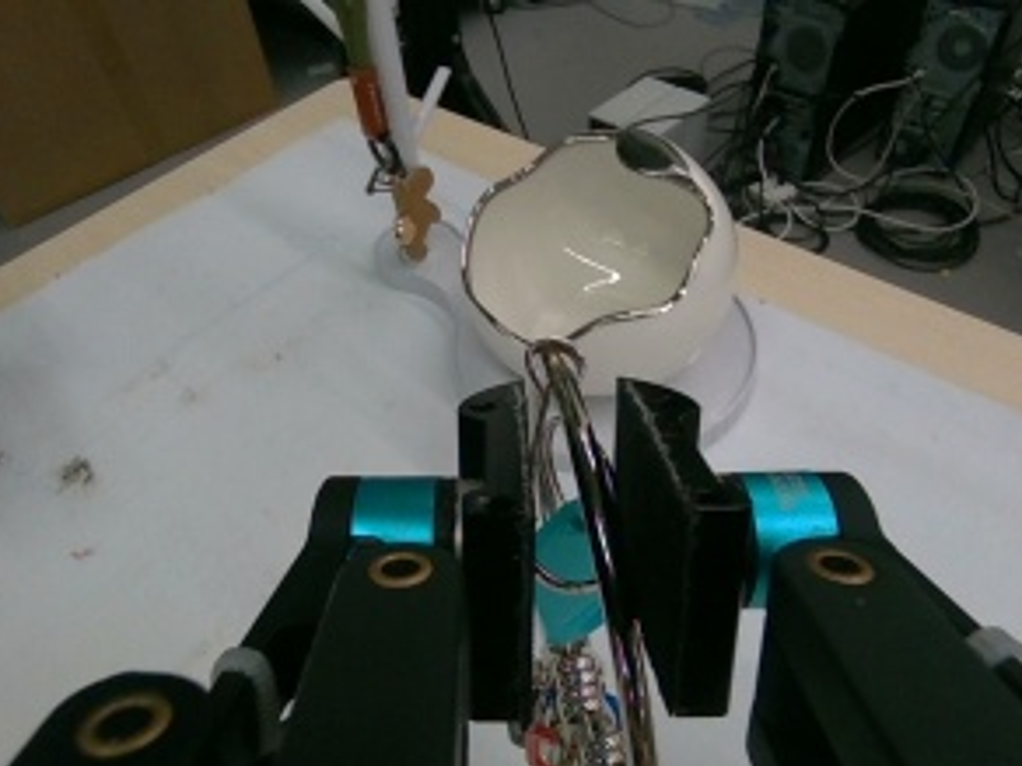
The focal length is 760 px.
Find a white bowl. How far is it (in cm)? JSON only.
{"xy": [600, 250], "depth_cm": 41.9}
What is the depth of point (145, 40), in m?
1.71
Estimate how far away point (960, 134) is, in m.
1.47
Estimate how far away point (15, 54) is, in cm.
155.7
